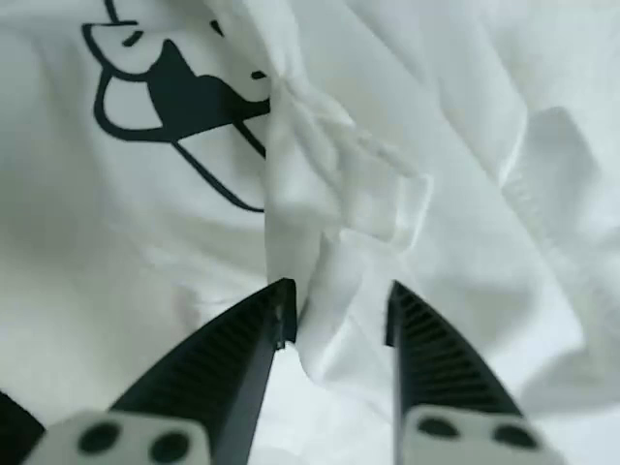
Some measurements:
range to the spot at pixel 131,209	16.8 cm
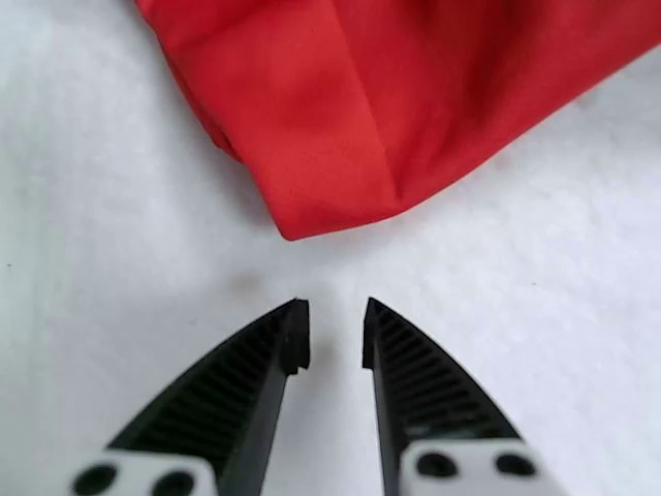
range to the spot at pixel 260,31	14.1 cm
